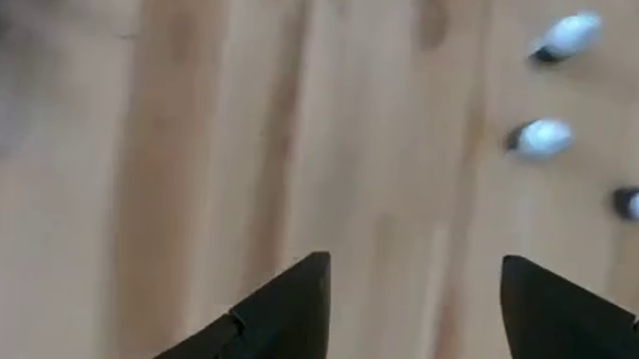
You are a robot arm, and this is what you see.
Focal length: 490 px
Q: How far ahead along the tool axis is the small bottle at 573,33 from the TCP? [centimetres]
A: Close to 14.1cm.
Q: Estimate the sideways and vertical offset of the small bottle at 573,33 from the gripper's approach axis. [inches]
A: Move the gripper 3.1in right and 1.9in up.
